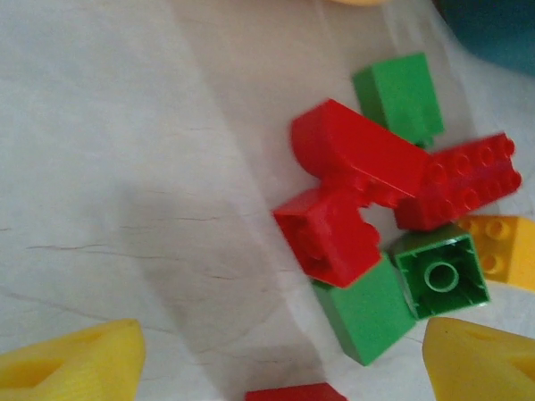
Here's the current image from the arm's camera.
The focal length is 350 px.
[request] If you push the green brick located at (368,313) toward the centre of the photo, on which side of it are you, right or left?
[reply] Right.
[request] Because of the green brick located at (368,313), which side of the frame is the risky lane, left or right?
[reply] Right.
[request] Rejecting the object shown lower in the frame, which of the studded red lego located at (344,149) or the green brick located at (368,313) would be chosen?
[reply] The studded red lego.
